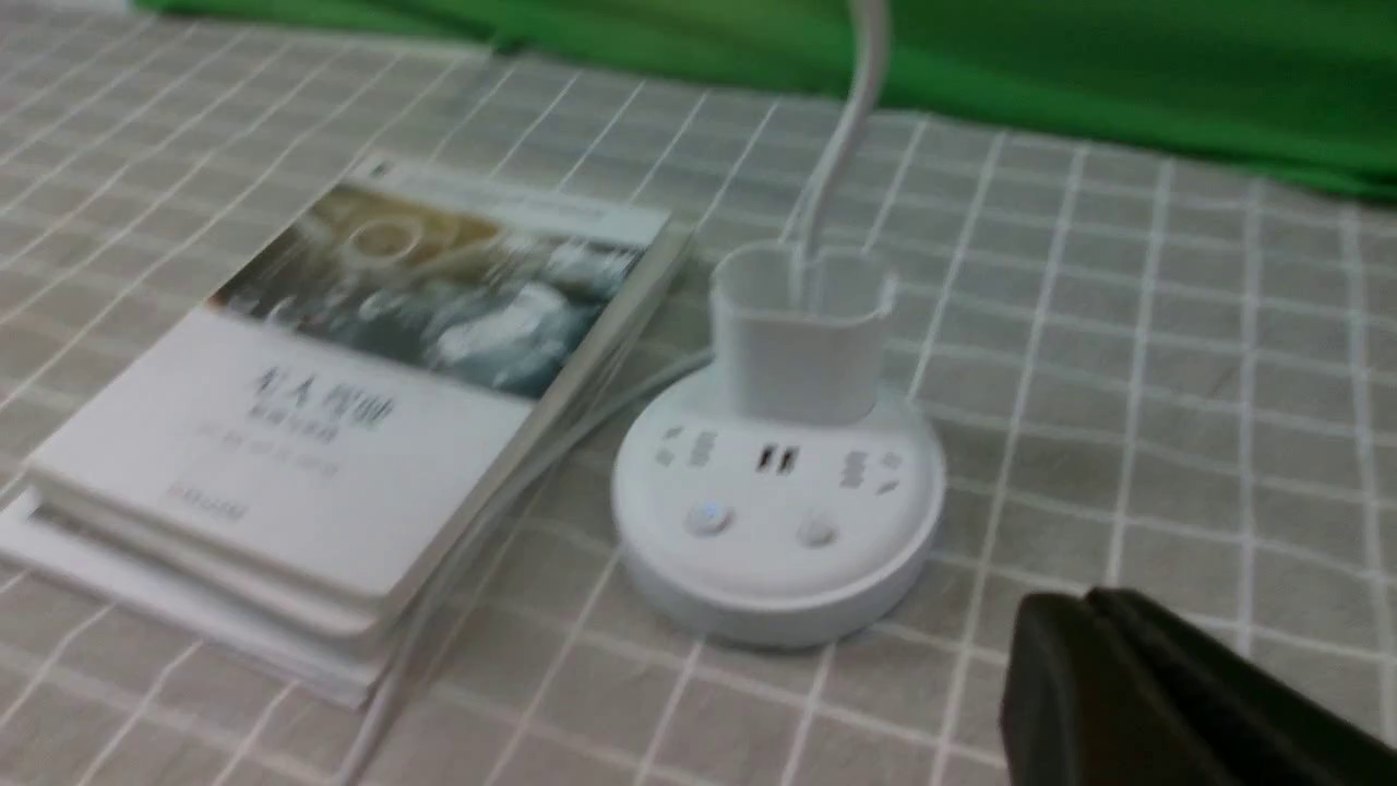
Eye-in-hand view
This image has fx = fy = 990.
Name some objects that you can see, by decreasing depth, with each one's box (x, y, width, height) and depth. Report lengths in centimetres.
- white book: [0, 489, 395, 218]; 42.0 cm
- white book: [23, 154, 663, 500]; 41.2 cm
- white desk lamp: [335, 0, 610, 786]; 39.3 cm

